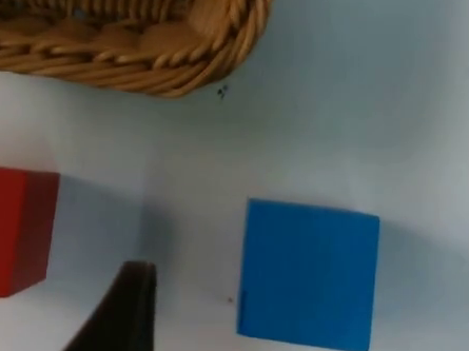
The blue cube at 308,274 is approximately 48 millimetres in width.
